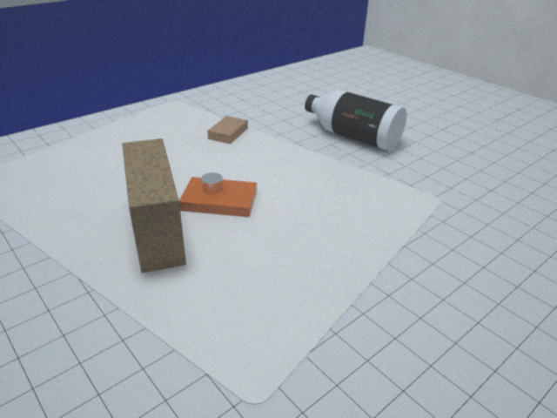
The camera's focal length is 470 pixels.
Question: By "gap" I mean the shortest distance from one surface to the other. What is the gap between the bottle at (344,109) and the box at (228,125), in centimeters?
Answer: 9.9 cm

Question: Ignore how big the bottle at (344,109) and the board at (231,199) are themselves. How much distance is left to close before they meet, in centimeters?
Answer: 19.9 cm

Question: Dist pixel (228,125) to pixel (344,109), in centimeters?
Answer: 18.7 cm

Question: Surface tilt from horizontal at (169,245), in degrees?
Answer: 90 degrees

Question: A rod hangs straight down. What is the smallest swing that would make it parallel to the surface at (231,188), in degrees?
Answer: 90 degrees

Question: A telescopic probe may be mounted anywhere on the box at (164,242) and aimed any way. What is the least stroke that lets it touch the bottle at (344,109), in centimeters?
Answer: 28.6 cm

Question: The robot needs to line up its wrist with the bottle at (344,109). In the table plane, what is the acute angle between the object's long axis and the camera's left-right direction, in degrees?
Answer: 37 degrees

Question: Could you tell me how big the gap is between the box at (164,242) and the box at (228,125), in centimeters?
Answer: 16.6 cm

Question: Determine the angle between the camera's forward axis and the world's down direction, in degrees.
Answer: 55 degrees

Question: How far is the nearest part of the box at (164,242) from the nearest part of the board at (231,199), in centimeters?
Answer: 0.7 cm

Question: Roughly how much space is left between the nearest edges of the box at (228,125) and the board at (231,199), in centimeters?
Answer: 12.8 cm

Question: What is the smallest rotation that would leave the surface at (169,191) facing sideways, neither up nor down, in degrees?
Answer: 90 degrees

